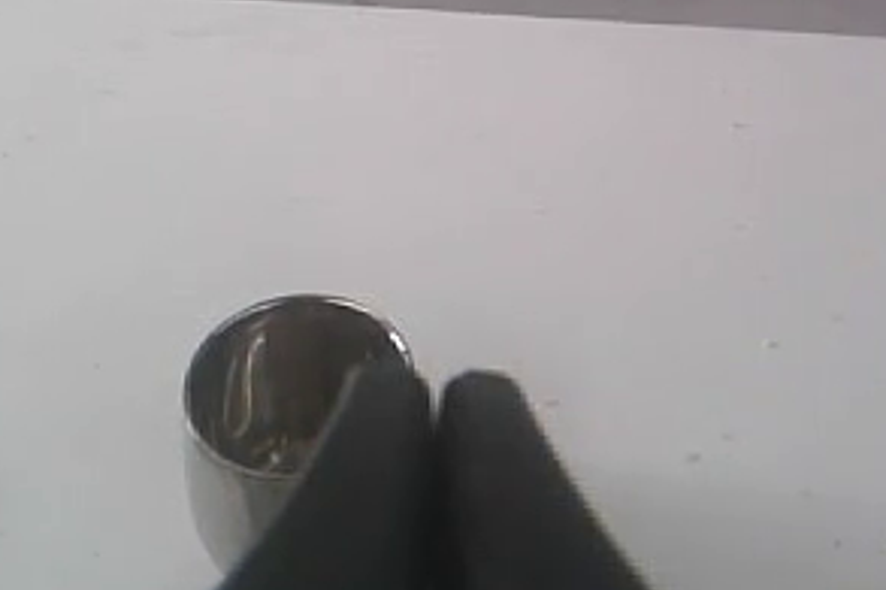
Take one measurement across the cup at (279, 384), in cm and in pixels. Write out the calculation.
True size ≈ 7.4 cm
Endpoints: (188, 488), (353, 302)
Size in pixels = √((353 - 188)² + (488 - 302)²) = 249 px
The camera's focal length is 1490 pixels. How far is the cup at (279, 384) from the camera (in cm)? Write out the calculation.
Depth = focal length · true size / size in pixels = 1490 · 7.4 / 249 = 44.3 cm
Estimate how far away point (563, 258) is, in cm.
59.3
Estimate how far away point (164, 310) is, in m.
0.58
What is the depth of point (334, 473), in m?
0.10
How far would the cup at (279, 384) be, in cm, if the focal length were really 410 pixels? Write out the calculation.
Depth = focal length · true size / size in pixels = 410 · 7.4 / 249 = 12.2 cm
